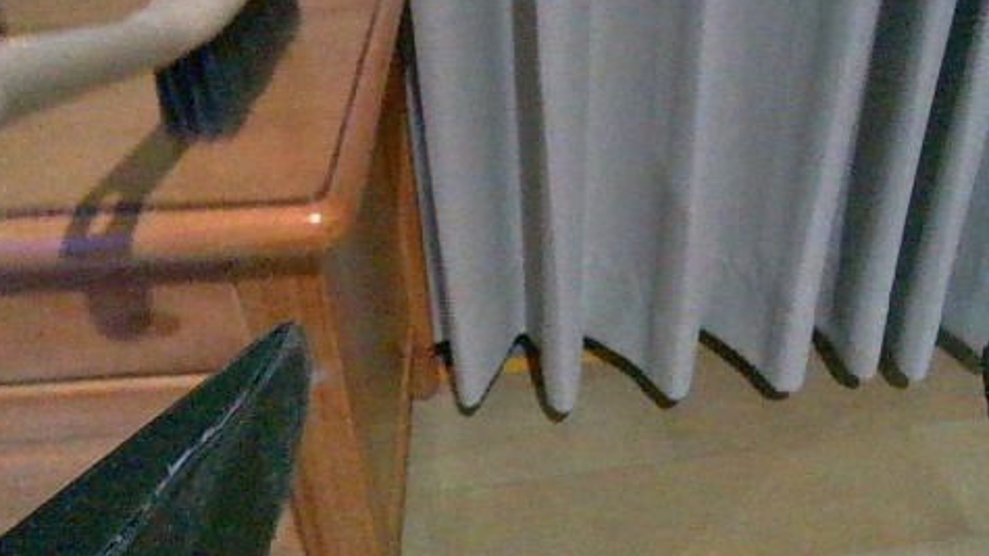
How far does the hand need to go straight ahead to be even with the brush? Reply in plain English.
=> The brush: 317 mm.
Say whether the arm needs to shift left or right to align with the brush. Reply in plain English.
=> Looks like left.
